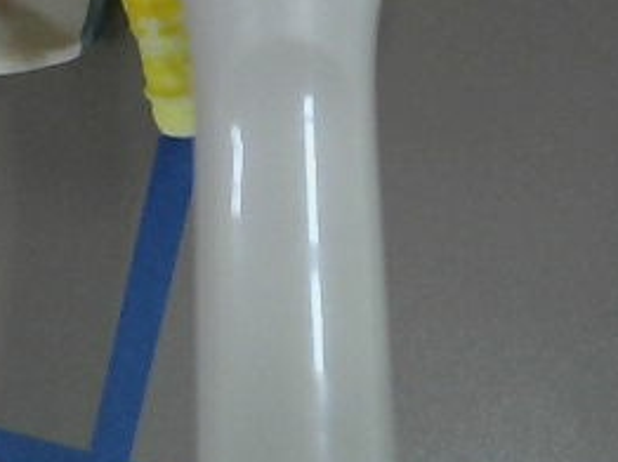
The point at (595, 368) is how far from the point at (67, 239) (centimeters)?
12.3

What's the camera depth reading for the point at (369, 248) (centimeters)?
13.8

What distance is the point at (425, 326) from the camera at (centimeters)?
25.4

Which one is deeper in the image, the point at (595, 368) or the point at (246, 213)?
point at (595, 368)

